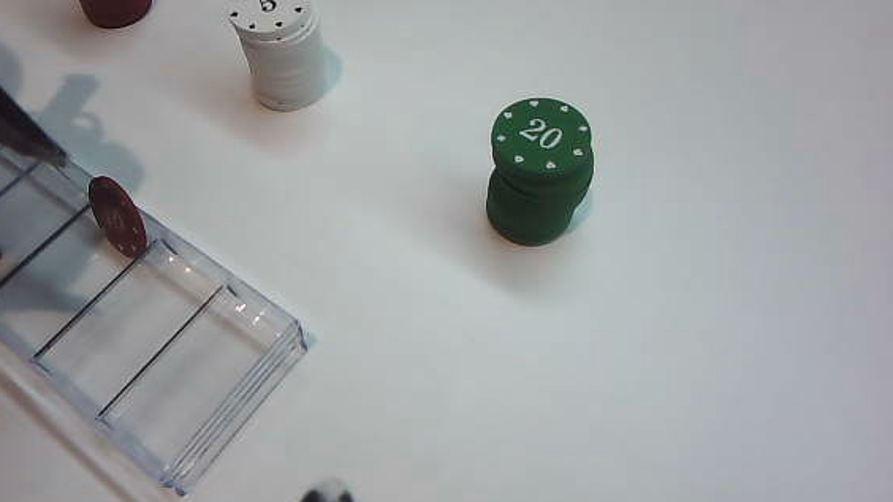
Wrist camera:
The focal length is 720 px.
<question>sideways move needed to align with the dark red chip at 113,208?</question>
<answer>11.8 centimetres to the left</answer>
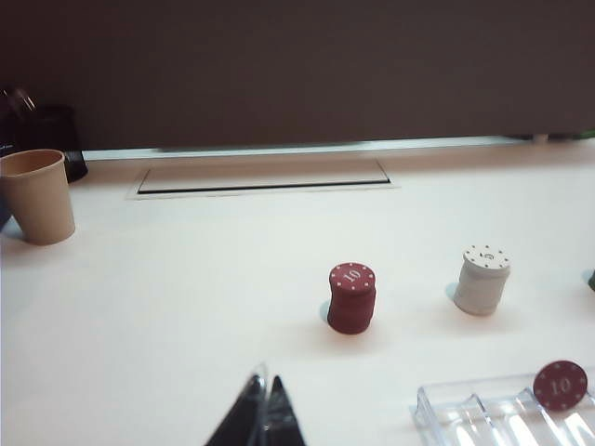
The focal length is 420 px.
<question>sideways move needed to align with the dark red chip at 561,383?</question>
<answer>18.7 centimetres to the right</answer>
